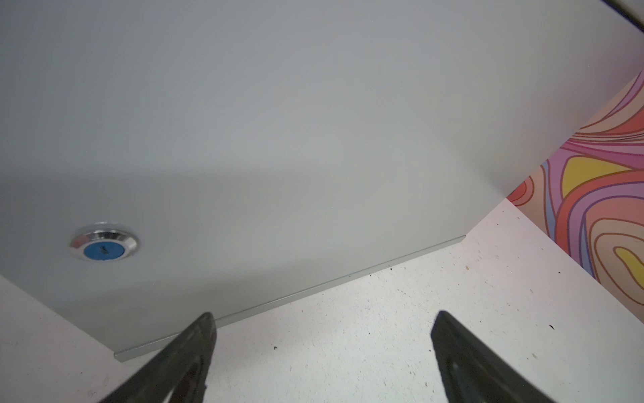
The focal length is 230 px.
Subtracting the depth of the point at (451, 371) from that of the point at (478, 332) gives ten inches.
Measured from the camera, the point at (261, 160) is five inches away.
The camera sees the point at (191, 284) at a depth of seven inches.
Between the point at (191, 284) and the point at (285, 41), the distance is seven inches.
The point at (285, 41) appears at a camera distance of three inches.
